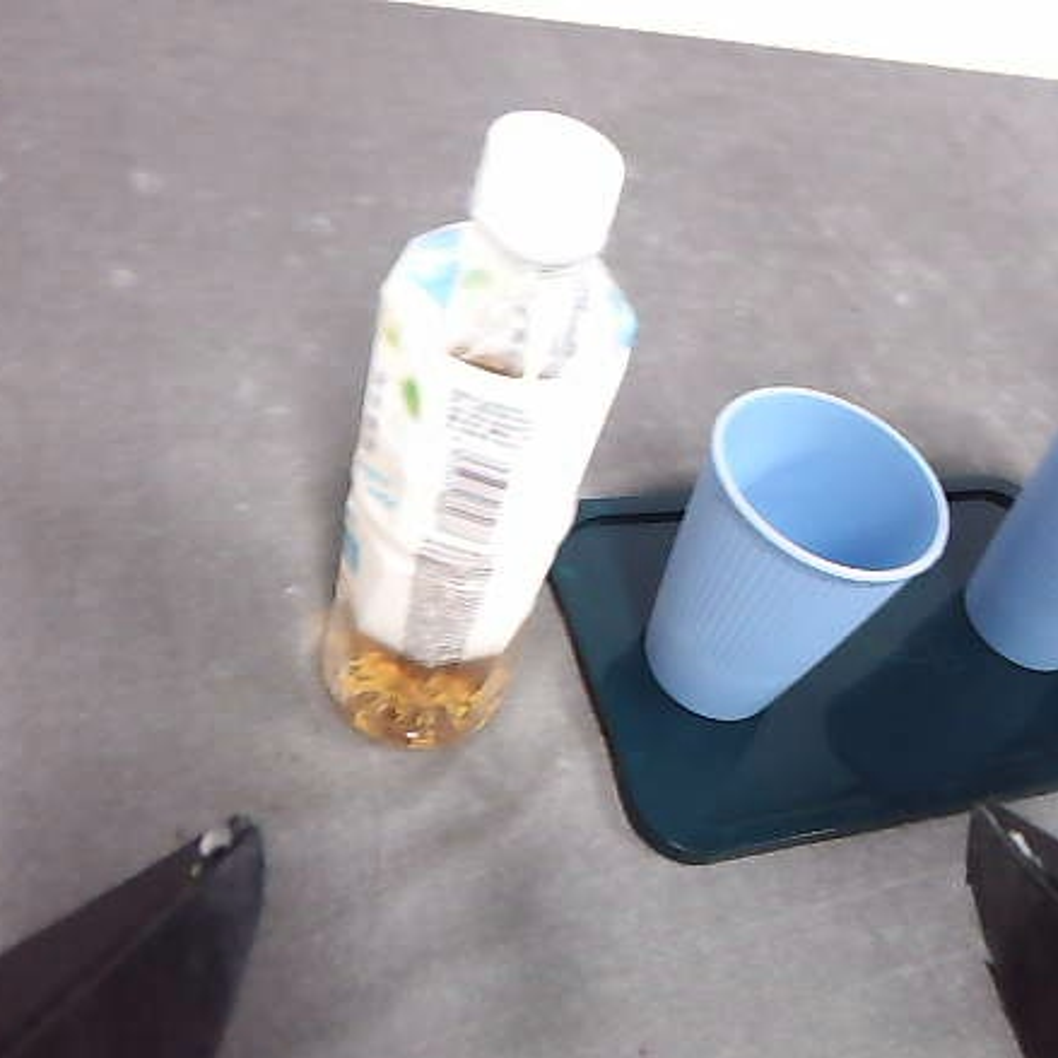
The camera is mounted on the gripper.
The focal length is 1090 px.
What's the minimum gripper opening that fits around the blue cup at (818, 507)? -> 0.073 metres
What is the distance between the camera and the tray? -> 0.441 metres
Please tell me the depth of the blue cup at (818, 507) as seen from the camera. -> 0.404 metres
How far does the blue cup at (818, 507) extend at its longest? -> 0.117 metres
